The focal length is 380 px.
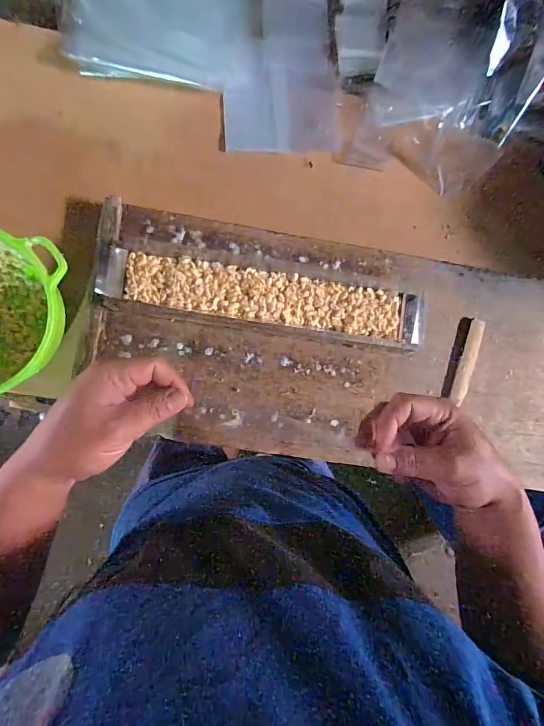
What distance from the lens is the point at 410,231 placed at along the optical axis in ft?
1.976

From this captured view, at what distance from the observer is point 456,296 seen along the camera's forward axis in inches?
21.90

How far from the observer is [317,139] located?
587mm

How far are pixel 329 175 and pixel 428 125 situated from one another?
17.5cm

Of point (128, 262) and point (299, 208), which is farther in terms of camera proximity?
point (299, 208)

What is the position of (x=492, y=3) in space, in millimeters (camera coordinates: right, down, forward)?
(321, -525, 544)

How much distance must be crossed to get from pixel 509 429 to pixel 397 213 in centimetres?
37.6

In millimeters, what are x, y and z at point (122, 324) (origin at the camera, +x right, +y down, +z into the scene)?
(-206, -53, 516)

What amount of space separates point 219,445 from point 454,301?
40.0 cm

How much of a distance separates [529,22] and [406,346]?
0.497m

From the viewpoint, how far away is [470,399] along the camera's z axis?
560mm

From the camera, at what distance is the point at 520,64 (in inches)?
22.03

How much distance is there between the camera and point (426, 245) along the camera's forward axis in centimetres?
59.9

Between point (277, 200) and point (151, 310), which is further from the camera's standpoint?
point (277, 200)

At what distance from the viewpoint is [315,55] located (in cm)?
58.9

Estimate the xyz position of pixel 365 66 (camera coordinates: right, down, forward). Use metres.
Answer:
(0.147, -0.467, 0.588)

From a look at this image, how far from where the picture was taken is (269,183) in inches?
22.57

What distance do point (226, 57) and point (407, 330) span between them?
506 millimetres

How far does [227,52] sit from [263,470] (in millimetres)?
631

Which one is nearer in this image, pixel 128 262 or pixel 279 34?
pixel 128 262

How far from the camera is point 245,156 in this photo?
573 millimetres
